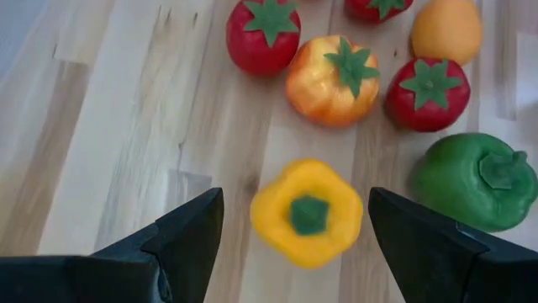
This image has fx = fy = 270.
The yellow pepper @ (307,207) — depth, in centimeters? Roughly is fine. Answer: It's 18 cm away.
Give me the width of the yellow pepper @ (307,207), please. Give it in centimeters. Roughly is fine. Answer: It measures about 7 cm.
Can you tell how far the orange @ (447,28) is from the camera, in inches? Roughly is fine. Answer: Depth: 10 in.
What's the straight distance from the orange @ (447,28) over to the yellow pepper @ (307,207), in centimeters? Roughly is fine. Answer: 22 cm
